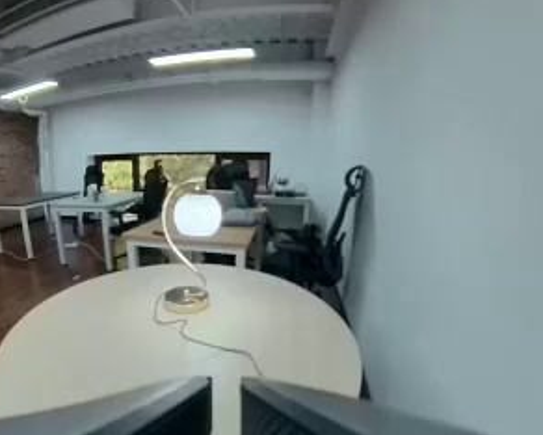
Q1. What's the additional depth of the spot at pixel x=339, y=197 compared with the spot at pixel x=365, y=41 (centimeters)?
A1. Around 80 centimetres

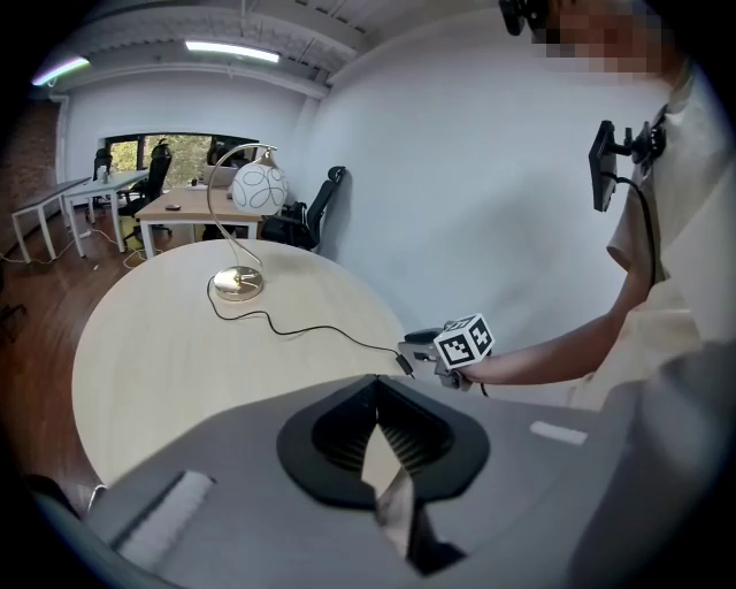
Q2. What's the additional depth of the spot at pixel x=222, y=191 compared with the spot at pixel x=372, y=353 (centimeters)?
A2. Around 58 centimetres

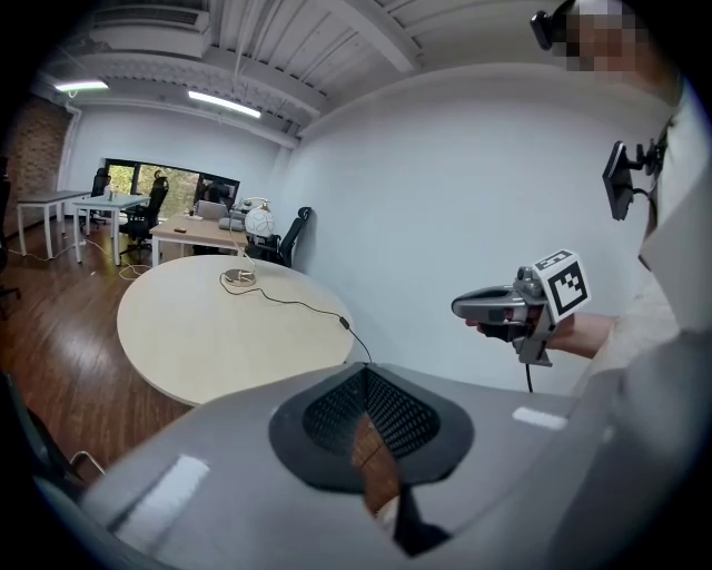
Q3. What's the additional depth of the spot at pixel x=343, y=238 compared with the spot at pixel x=504, y=295 (centimeters)?
A3. Around 125 centimetres

